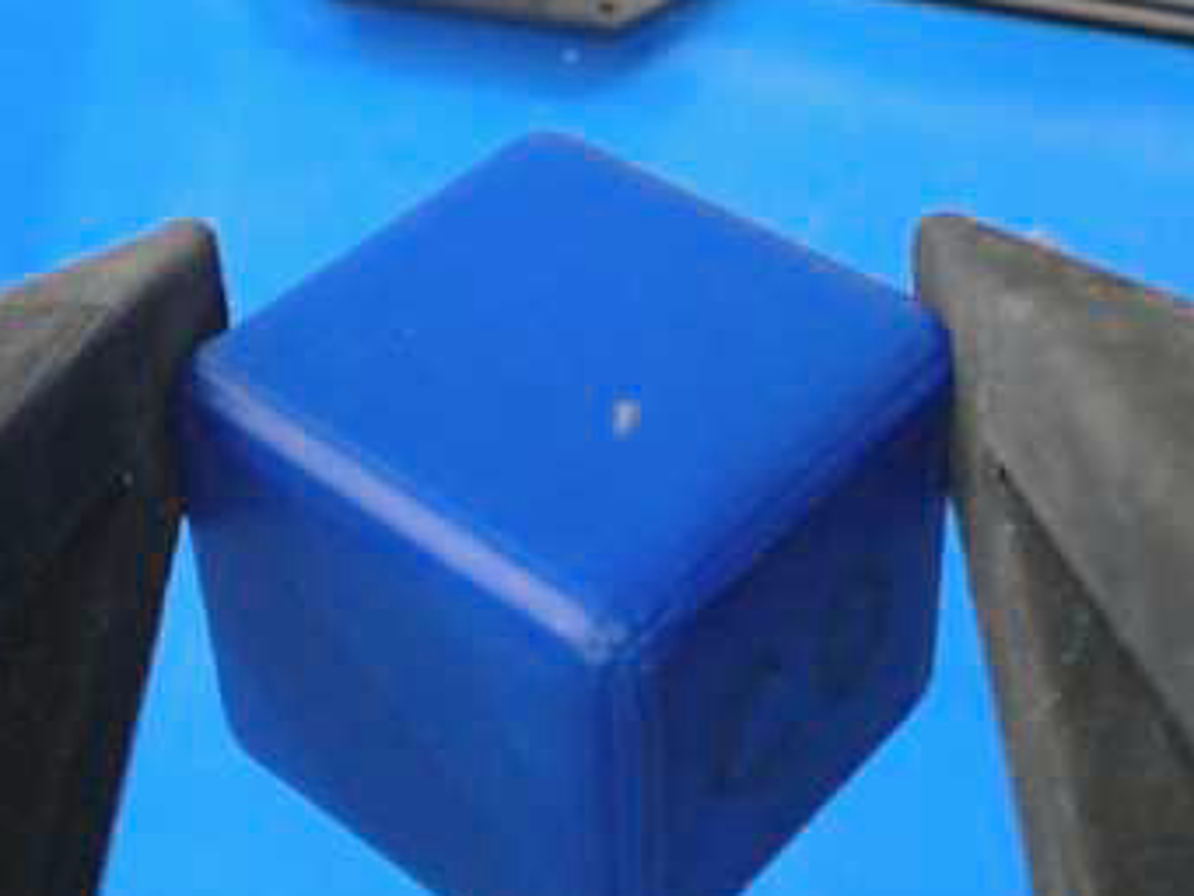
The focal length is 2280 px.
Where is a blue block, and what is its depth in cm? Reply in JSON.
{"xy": [565, 484], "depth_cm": 13.5}
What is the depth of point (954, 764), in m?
0.531
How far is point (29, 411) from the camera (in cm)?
11.7
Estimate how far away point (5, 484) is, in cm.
11.4
